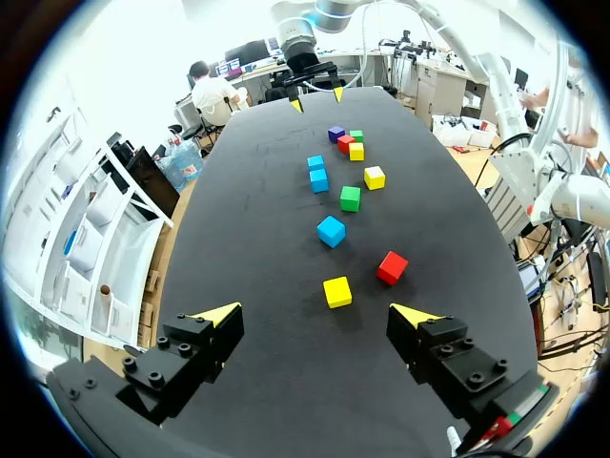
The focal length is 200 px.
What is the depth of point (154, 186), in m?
1.373
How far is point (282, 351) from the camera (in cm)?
23.4
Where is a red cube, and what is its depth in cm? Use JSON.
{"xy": [391, 268], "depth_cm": 24.6}
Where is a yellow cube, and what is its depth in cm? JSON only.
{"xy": [335, 291], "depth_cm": 24.3}
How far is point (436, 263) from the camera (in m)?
0.264
